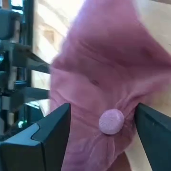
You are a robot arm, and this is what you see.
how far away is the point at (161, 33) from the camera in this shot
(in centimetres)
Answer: Roughly 12.6 centimetres.
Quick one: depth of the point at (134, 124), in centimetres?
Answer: The camera is 10.9 centimetres from the point at (134, 124).
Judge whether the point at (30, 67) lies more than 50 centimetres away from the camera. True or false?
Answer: false
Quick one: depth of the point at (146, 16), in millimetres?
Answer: Roughly 136 millimetres.
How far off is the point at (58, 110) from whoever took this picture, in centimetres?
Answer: Roughly 9.2 centimetres.
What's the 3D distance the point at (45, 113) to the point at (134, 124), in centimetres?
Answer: 38.5 centimetres or so.
